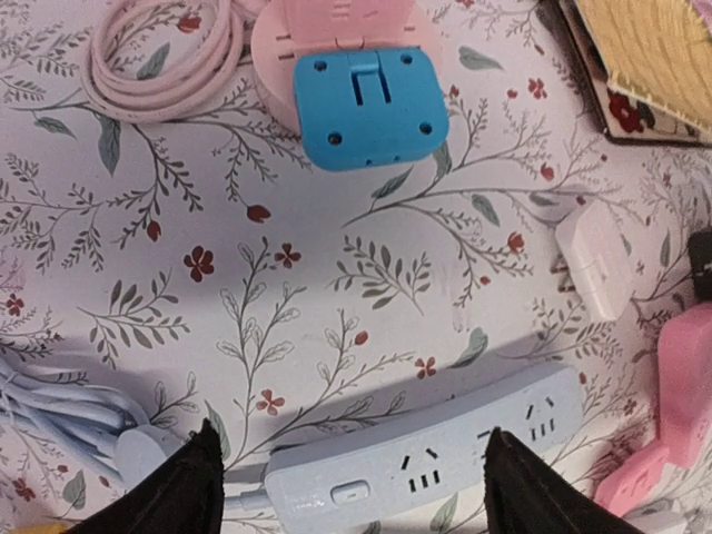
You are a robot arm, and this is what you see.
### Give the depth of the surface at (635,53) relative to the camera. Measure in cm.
20.9 centimetres.

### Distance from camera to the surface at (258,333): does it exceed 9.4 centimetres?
yep

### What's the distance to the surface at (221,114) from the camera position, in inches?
7.4 inches.

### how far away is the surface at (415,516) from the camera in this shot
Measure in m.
Estimated at 0.188 metres.

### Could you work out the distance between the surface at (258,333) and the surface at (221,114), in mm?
It comes to 119 millimetres.

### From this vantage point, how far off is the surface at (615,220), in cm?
21.9 centimetres from the camera.

